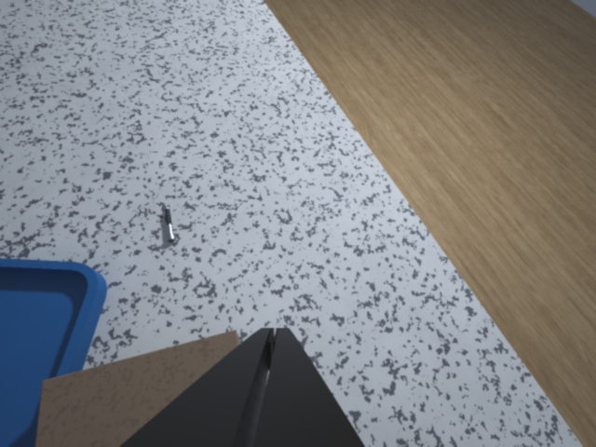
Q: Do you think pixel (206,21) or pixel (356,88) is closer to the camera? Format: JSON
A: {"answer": "pixel (206,21)"}
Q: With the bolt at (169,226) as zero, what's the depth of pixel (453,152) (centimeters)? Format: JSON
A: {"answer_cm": 134}
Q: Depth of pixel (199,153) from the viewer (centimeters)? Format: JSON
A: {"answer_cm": 37}
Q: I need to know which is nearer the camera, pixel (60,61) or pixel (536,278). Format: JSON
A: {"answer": "pixel (60,61)"}
